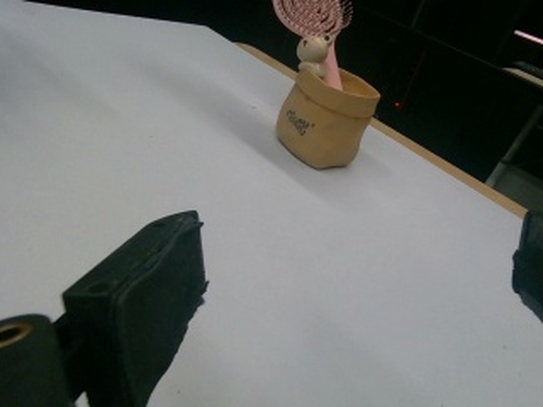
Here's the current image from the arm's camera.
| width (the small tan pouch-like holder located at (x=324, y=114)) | 3.0 inches. |
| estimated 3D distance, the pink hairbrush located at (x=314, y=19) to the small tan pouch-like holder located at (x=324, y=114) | 3.7 inches. |
